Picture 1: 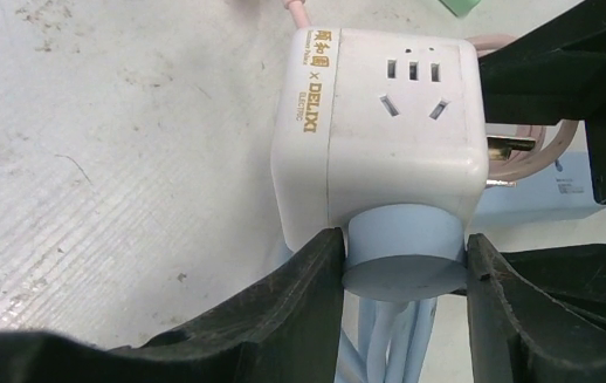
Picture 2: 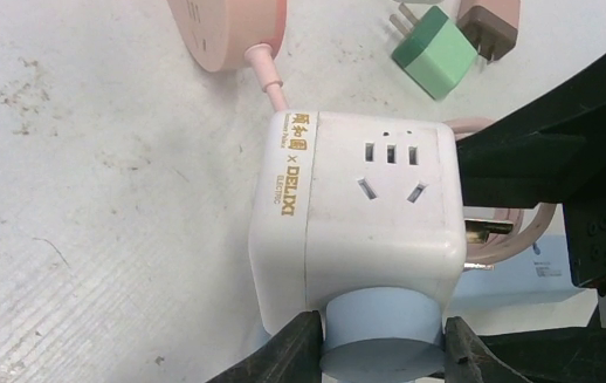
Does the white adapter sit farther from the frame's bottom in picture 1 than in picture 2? Yes.
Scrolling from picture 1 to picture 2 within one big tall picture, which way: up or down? Up.
